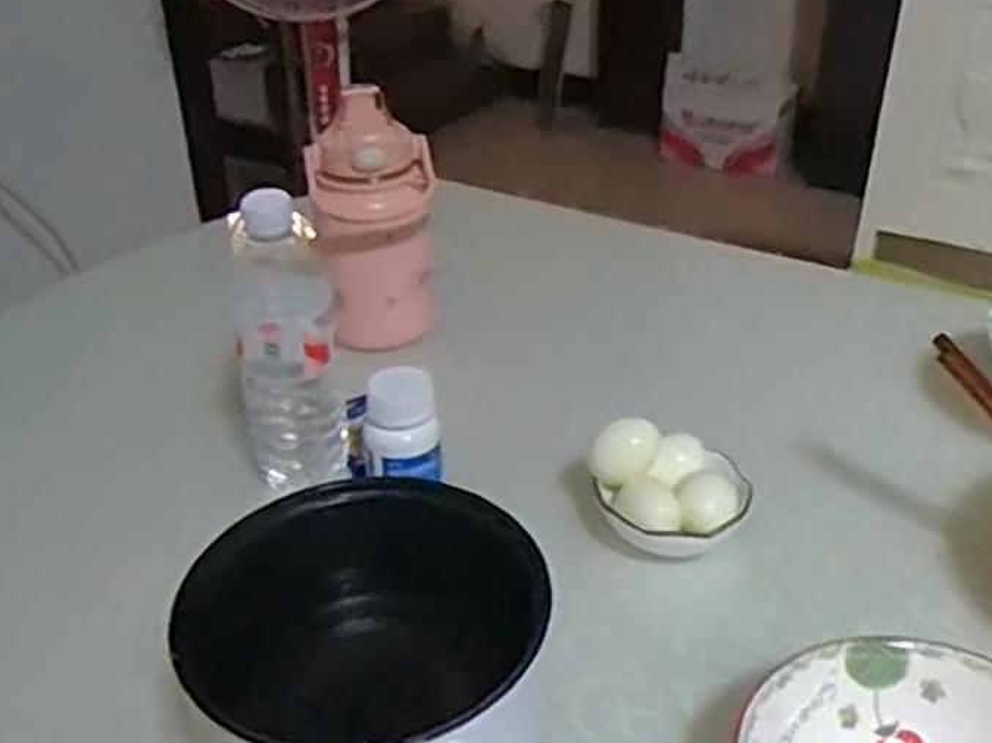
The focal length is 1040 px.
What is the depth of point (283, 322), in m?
0.69
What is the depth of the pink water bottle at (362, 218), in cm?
88.8
